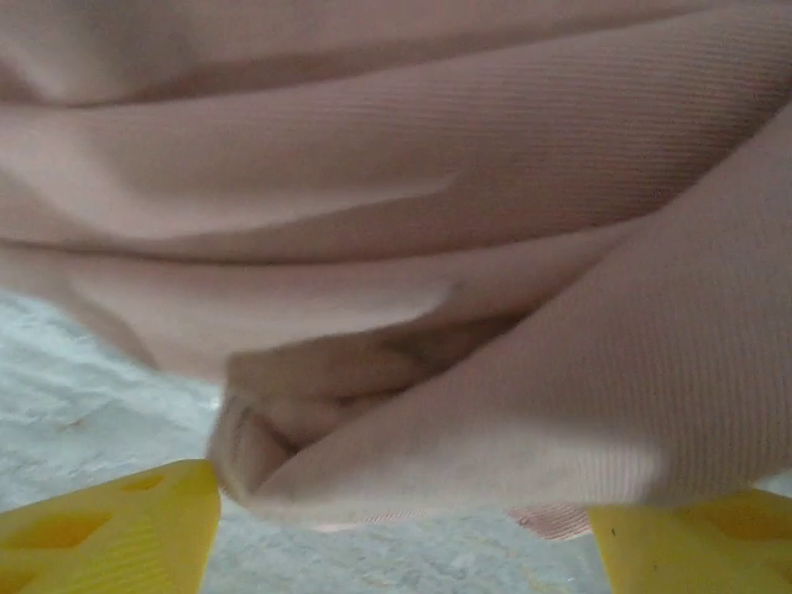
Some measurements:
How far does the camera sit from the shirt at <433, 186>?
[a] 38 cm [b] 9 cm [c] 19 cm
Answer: b
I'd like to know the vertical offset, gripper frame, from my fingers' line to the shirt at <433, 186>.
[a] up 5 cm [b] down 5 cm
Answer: a
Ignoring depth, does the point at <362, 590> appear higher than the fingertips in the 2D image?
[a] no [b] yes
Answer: a
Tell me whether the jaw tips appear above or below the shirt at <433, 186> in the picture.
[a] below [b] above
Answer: a
